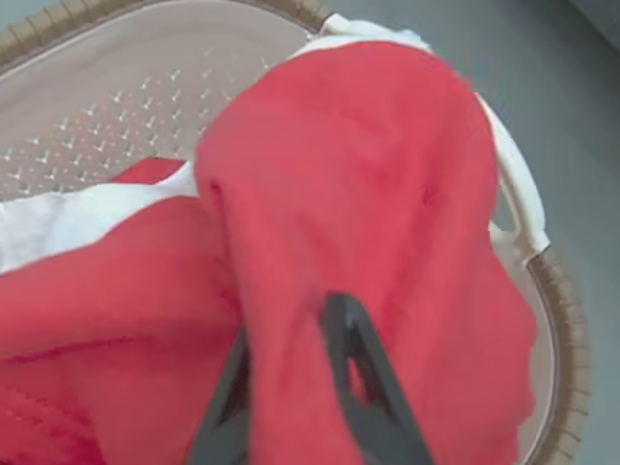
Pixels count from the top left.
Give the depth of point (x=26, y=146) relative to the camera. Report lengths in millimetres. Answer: 288 mm
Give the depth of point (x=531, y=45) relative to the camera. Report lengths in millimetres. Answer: 458 mm
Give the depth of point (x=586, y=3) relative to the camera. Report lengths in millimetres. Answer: 407 mm
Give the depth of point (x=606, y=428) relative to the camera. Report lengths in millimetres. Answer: 386 mm
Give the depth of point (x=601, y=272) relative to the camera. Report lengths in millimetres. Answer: 415 mm
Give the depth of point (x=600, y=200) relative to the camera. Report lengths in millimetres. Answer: 431 mm
